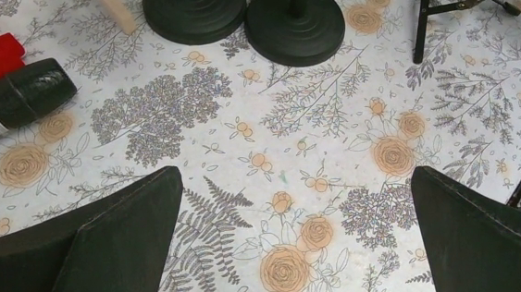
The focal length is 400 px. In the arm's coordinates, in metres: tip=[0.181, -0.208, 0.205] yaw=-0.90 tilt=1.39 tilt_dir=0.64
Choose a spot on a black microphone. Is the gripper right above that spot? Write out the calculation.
Black microphone: at (23, 97)
Where the gripper would land: (270, 262)
Offset right in the image ≈ -0.206 m
Offset up in the image ≈ 0.116 m
Image right, in the arm's axes = (cos(yaw), sin(yaw)) = (cos(-0.90), sin(-0.90)) = (0.622, -0.783)
Image up, in the arm's axes = (-sin(yaw), cos(yaw)) = (0.783, 0.622)
Move = offset right · image right + offset up · image up = -0.206 · (0.622, -0.783) + 0.116 · (0.783, 0.622) = (-0.037, 0.233) m
Goal = tip + move = (0.181, -0.208) + (-0.037, 0.233) = (0.144, 0.025) m
Distance to move = √((-0.037)² + 0.233²) = 0.236 m
Lined up (within 0.02 m)? 0.236 ≥ 0.02, so no
